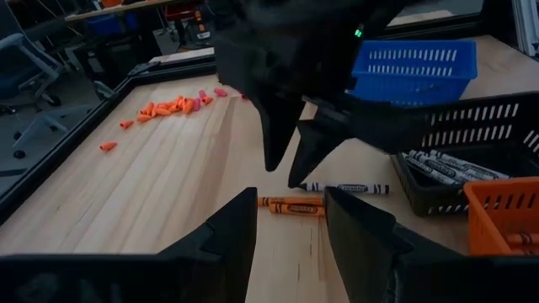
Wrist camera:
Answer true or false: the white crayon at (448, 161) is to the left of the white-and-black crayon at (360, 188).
false
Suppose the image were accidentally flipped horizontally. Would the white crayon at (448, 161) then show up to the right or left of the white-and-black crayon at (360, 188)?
left
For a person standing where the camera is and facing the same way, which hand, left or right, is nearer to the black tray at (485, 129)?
right
